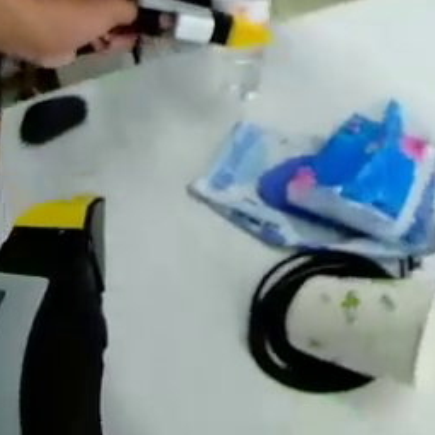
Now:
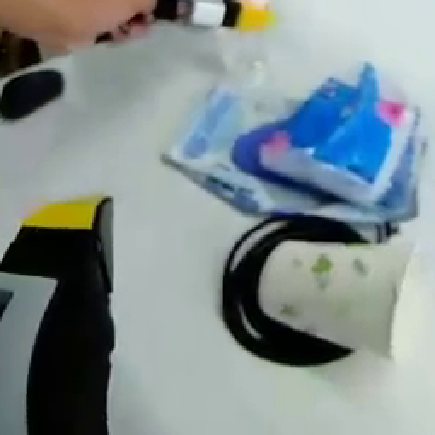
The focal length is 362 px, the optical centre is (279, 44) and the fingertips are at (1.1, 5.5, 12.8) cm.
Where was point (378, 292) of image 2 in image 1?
[404, 326]
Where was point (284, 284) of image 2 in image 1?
[312, 317]
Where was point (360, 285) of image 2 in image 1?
[387, 319]
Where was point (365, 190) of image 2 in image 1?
[389, 225]
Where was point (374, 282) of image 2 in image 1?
[400, 316]
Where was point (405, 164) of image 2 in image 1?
[427, 200]
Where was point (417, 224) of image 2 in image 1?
out of view
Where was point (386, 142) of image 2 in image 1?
[409, 178]
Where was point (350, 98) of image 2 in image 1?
[375, 134]
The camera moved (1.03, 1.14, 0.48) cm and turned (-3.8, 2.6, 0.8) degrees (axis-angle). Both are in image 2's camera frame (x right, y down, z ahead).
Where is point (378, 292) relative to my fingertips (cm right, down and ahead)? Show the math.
In image 1: (404, 326)
Lens distortion: too large to triangulate
Depth ≈ 12.8 cm
Right of the camera ≈ 4.4 cm
Down from the camera ≈ 11.0 cm
From the fingertips = (right, down, depth) - fingertips = (4.4, 11.0, 12.8) - (1.1, 5.5, 12.8) = (3.3, 5.5, 0.0) cm
Between the fingers? no
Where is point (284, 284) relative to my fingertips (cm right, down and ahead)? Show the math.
In image 1: (312, 317)
Lens distortion: too large to triangulate
Depth ≈ 15.9 cm
Right of the camera ≈ 0.3 cm
Down from the camera ≈ 12.5 cm
From the fingertips = (right, down, depth) - fingertips = (0.3, 12.5, 15.9) - (1.1, 5.5, 12.8) = (-0.8, 7.0, 3.1) cm
Between the fingers? no
